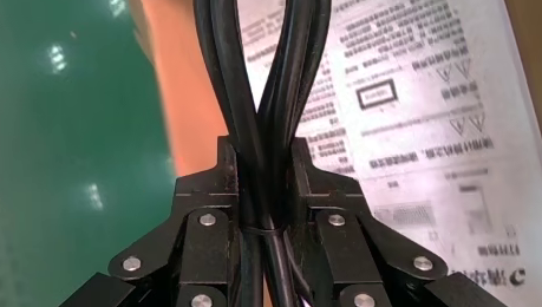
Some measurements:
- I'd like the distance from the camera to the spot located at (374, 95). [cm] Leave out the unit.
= 24.7
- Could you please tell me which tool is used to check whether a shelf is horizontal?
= A spirit level
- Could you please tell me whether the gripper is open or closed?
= Closed, or nearly so
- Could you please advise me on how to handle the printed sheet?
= Lift it gently by its edges so that it doesn't crease or tear.
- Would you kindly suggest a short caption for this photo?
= Black cables between gripper jaws
